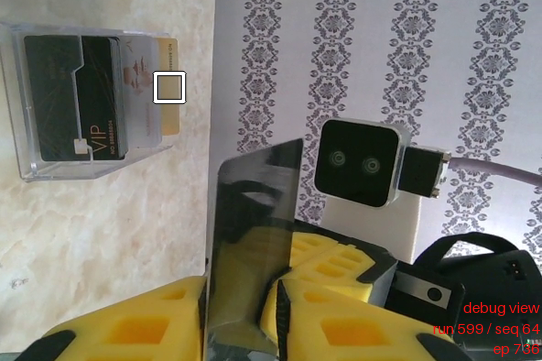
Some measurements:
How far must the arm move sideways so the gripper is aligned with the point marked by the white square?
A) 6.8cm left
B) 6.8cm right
A
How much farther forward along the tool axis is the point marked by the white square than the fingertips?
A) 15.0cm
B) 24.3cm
B
